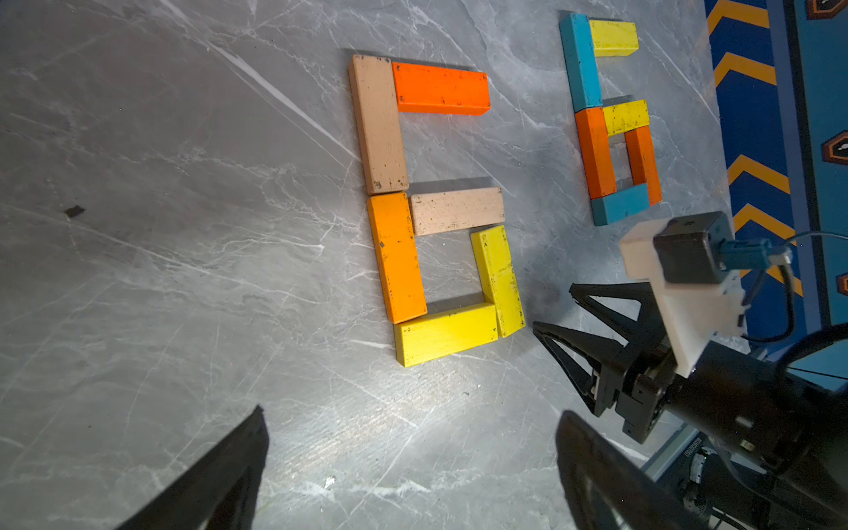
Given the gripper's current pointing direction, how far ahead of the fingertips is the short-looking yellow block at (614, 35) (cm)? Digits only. 34.6
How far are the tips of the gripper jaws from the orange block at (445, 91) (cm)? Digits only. 22.7
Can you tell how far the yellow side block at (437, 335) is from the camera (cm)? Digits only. 22.9
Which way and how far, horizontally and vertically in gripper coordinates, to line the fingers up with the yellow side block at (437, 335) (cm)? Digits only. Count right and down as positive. (1.7, 6.4)
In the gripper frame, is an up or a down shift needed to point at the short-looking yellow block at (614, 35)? up
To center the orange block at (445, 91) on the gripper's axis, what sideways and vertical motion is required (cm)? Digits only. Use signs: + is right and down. (2.5, -9.4)
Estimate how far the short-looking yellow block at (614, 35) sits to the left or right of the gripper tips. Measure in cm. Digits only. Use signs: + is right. 22.7
